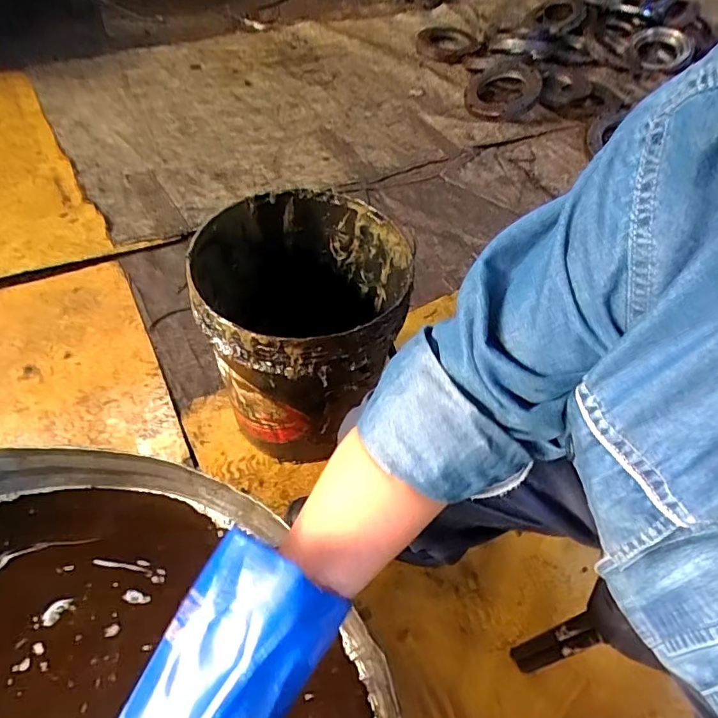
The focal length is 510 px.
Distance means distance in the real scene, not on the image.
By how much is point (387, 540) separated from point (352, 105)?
1282mm

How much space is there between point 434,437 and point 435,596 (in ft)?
1.676

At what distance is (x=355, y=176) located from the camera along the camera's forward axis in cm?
119.8

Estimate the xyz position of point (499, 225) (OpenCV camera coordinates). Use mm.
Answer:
(353, -337, 1284)

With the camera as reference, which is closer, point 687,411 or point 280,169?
point 687,411

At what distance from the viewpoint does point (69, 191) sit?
3.652 ft

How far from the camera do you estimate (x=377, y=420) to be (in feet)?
1.087

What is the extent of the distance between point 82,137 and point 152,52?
0.898ft

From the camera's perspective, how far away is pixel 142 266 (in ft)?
3.329

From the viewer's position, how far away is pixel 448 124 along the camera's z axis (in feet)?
4.507

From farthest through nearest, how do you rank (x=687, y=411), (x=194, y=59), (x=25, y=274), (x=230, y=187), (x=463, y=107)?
(x=463, y=107)
(x=194, y=59)
(x=230, y=187)
(x=25, y=274)
(x=687, y=411)

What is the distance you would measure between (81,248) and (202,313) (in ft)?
1.957

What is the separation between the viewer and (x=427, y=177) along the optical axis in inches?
50.33

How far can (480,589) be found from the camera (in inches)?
29.54

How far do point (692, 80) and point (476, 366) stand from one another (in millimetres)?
163

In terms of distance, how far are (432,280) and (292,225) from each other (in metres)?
0.436

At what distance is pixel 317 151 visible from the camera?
1.202 meters

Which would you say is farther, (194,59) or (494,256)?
(194,59)

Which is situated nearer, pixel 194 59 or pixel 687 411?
pixel 687 411

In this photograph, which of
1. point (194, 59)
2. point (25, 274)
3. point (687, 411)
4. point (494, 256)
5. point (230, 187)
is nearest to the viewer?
point (687, 411)

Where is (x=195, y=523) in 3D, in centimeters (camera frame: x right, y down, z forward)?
(-15.5, 15.6, 48.5)

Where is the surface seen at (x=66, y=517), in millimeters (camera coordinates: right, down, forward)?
(-279, 151, 485)

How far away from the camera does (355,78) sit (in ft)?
4.561
